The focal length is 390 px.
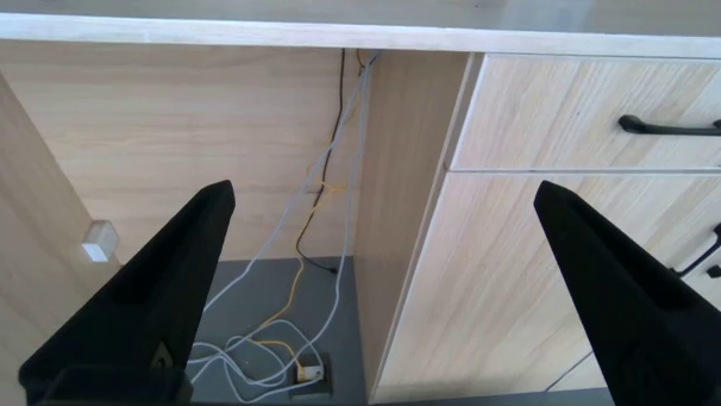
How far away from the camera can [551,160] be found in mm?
405

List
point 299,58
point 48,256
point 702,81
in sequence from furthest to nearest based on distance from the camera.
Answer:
point 48,256, point 299,58, point 702,81

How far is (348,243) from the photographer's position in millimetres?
1211

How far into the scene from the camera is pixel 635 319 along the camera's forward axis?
0.087 metres

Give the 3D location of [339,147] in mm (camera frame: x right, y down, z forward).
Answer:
(-47, -128, 958)

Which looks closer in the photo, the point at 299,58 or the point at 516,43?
the point at 516,43

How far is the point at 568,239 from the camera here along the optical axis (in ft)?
0.384

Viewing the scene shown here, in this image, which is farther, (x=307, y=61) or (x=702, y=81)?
(x=307, y=61)

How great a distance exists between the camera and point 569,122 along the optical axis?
37.3 centimetres

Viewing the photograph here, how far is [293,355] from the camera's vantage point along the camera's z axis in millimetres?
1059

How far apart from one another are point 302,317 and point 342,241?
247 mm

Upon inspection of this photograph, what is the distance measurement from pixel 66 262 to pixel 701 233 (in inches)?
47.79

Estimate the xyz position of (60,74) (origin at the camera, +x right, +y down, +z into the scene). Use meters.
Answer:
(-0.591, -0.253, 0.800)

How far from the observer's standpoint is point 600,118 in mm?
373

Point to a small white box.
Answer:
(98, 239)

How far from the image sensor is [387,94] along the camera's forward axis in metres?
0.648

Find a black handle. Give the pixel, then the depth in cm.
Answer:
(677,127), 37.9 cm

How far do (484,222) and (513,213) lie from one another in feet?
0.108

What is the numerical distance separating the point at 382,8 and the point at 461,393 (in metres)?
0.832
